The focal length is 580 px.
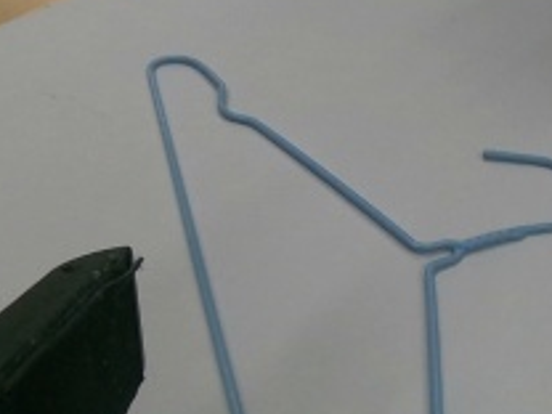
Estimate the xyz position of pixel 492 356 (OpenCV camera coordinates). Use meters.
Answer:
(0.089, 0.061, 0.226)

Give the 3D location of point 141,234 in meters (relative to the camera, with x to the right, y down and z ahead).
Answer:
(-0.064, 0.014, 0.283)

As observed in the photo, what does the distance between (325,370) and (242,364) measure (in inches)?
1.32

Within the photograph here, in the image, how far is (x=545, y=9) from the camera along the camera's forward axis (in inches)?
15.49

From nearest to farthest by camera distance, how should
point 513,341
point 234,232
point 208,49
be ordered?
point 513,341, point 234,232, point 208,49

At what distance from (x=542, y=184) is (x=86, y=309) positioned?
10.46 inches

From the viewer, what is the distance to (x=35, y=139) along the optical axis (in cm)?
33.6

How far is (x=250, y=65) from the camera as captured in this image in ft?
1.214

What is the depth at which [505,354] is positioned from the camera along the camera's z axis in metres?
0.226

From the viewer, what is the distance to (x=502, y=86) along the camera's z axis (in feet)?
1.120

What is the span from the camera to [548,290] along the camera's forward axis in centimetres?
24.4

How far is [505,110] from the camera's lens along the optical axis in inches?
12.86

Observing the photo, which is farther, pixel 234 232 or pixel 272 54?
pixel 272 54

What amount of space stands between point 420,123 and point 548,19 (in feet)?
0.475

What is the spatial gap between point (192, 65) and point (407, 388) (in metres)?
0.246

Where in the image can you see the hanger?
(330, 184)

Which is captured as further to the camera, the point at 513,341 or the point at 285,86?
the point at 285,86

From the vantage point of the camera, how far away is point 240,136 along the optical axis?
0.326m
